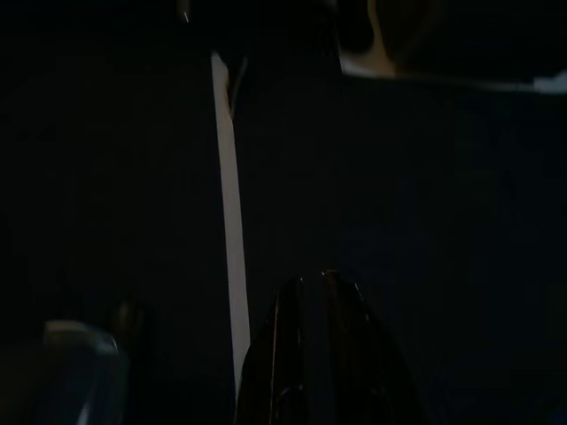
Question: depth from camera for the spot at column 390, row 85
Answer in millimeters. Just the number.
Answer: 869

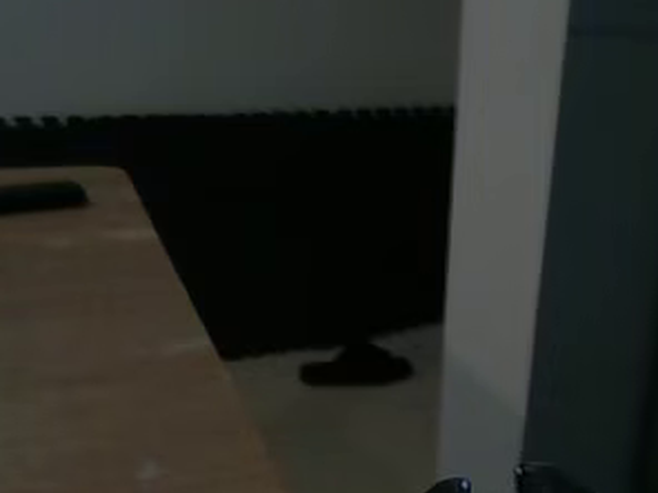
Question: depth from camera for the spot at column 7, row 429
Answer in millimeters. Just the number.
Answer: 352

